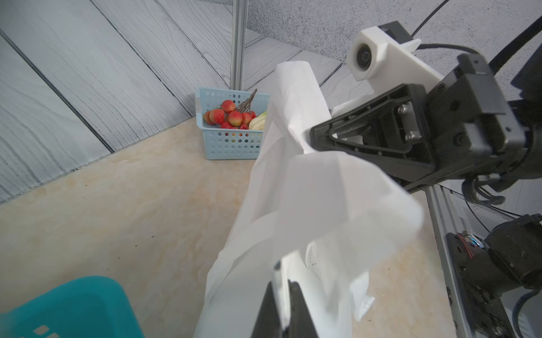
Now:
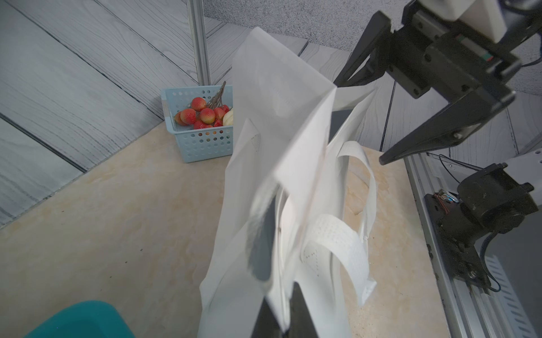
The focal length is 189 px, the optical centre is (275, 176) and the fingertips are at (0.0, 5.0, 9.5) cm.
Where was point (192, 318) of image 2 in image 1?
[191, 317]
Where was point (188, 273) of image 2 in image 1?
[194, 269]
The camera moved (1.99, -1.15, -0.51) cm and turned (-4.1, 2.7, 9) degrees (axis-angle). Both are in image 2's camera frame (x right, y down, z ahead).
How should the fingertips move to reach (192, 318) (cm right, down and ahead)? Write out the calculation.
Same point in image 1: (191, 317)
Lens distortion: small
Without the rotation = (191, 317) rotated by (4.1, -2.7, -9) degrees = (206, 311)
Shift in x = 206 - 192 = 14 px
Pixels from centre = 206 - 275 = -69 px
Depth = (focal length * move right - pixels from centre * move ahead) / shift = (189 * 1.99 - (-69) * (-0.51)) / 14 = (376.11 - 35.19) / 14 = 340.92 / 14 = 24.4 cm
Right of the camera ~ -10.9 cm
Down from the camera ~ 17.2 cm
From the fingertips = (right, down, depth) - fingertips = (-10.9, 17.2, 24.4) - (0.0, 5.0, 9.5) = (-10.9, 12.2, 14.9) cm
Would the fingertips close on that exact spot? no
